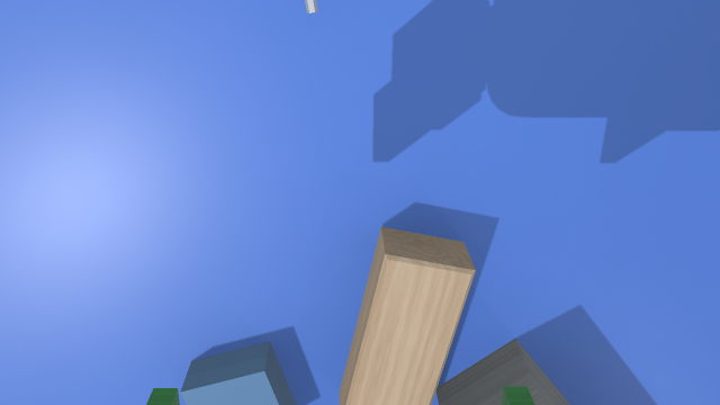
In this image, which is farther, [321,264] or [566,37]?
[321,264]

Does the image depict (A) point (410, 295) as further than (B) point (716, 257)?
No

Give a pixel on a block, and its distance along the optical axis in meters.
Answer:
[406,320], 0.193 meters

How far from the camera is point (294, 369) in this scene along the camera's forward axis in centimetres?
22.6

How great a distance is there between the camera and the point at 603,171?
19.9cm

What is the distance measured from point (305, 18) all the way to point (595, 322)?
14.8cm

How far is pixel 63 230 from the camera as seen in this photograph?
0.202 meters

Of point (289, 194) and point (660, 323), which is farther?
point (660, 323)

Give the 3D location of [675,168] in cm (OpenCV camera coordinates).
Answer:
(10.3, -1.1, 19.9)

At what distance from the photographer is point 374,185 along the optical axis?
0.198m

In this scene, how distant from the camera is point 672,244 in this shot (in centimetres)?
21.0

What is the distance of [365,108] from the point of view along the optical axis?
0.188 m

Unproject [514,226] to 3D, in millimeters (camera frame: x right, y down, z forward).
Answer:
(52, 8, 206)

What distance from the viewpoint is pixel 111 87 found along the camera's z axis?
0.184 metres

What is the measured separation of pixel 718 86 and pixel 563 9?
2.22 inches

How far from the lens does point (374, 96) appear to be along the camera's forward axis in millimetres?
187

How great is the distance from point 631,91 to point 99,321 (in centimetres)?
19.5

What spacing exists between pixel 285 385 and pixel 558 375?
0.339ft
